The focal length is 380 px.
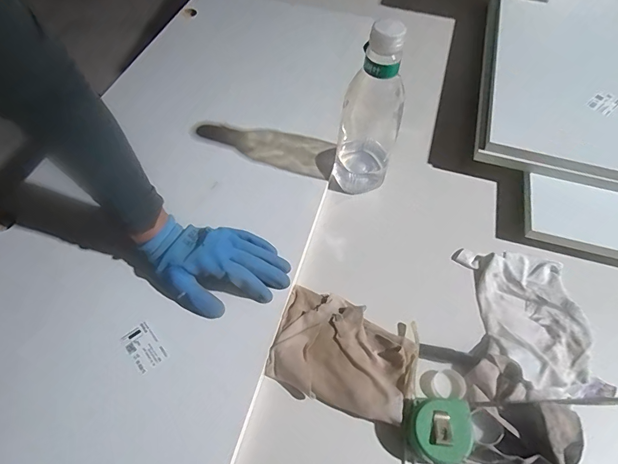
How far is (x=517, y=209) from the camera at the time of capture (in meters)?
0.73

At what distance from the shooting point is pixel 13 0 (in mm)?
312

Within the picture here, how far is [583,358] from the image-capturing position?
0.47 meters

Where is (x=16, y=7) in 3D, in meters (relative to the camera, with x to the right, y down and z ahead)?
(-0.233, -0.178, 0.316)

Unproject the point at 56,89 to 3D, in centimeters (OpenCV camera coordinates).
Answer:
(-23.6, -13.2, 36.6)

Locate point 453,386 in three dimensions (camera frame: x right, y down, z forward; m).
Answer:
(0.176, 0.187, 0.458)

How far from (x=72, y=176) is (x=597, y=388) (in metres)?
0.65

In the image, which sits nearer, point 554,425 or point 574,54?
point 554,425

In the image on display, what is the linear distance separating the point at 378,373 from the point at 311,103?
70.9cm

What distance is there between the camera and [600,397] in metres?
0.44

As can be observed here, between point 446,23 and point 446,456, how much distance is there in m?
0.94

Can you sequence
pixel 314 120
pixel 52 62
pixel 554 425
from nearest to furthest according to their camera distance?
pixel 52 62
pixel 554 425
pixel 314 120

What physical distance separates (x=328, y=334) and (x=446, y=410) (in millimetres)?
155

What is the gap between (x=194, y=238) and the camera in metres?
0.49

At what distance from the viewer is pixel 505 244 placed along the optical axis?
0.58 metres

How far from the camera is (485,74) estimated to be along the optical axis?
0.77 meters

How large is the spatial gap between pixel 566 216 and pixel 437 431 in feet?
1.64

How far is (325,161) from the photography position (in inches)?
25.07

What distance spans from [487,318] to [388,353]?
0.487ft

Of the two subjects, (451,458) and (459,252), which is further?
(459,252)

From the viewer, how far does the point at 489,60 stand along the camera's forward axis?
768 millimetres

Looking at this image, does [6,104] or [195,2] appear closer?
[6,104]

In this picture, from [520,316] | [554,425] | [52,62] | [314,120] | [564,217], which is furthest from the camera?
[314,120]
